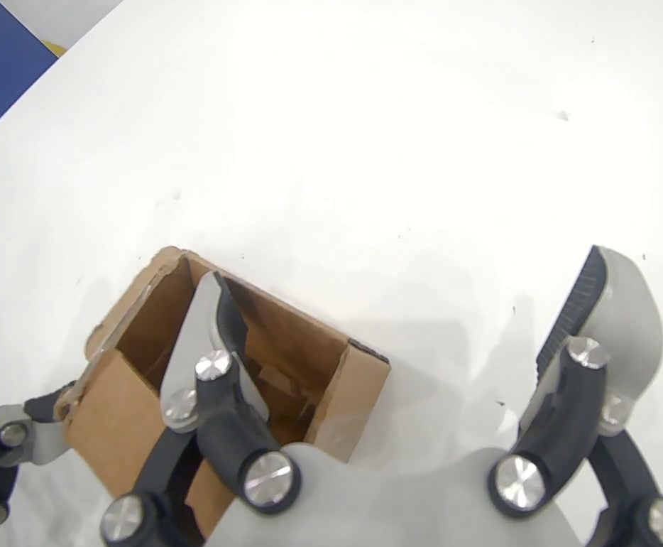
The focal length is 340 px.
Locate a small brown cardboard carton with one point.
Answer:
(118, 425)

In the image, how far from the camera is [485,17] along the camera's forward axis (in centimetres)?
24.4

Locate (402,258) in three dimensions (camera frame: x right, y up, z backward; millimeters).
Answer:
(43, 9, -197)

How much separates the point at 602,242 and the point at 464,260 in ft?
0.25

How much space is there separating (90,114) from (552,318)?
41.9 centimetres

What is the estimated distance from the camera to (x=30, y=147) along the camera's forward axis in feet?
1.14

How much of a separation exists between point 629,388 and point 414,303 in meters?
0.12

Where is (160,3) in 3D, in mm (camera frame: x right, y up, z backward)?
(-194, 304, -385)

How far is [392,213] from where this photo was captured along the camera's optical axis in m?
0.21

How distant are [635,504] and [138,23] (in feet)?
1.75

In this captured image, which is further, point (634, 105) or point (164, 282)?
point (634, 105)

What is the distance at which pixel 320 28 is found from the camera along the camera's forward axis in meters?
0.29

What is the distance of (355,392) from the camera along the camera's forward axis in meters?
0.14

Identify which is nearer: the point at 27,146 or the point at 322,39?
the point at 322,39

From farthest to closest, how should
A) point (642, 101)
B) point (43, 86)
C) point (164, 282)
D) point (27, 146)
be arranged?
point (43, 86) > point (27, 146) > point (642, 101) > point (164, 282)

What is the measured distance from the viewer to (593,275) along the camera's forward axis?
0.271ft

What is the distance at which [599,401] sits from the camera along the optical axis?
0.07 metres

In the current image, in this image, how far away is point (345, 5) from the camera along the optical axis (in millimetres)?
296
